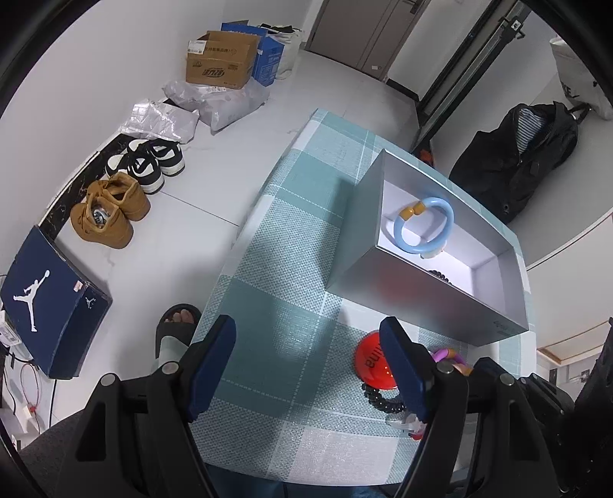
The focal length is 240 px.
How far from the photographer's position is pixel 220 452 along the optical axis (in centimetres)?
9.6

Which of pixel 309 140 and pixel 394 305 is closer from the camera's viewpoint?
pixel 394 305

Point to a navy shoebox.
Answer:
[50, 299]

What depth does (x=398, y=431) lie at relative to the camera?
0.426 ft

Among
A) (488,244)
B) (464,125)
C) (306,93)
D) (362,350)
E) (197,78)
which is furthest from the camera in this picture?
(306,93)

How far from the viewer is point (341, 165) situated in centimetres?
23.0

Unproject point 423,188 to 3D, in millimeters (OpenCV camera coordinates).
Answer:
(99, -62, 175)

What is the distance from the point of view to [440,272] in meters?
0.209

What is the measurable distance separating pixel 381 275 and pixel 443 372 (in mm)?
68

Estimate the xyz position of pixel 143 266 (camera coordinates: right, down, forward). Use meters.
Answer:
(-0.426, 0.013, 0.517)

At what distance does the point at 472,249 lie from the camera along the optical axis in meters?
0.207

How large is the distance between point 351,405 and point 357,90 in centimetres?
191.3

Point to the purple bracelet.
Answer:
[444, 354]

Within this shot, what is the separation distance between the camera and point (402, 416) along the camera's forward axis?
134 millimetres

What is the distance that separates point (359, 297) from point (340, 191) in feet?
0.343

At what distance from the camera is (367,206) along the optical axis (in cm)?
14.6

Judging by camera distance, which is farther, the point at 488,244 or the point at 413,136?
the point at 413,136

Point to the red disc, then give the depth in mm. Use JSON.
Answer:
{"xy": [370, 360], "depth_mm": 138}

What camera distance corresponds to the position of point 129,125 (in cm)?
57.0

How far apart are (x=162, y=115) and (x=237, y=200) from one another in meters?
0.465

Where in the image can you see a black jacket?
(517, 161)
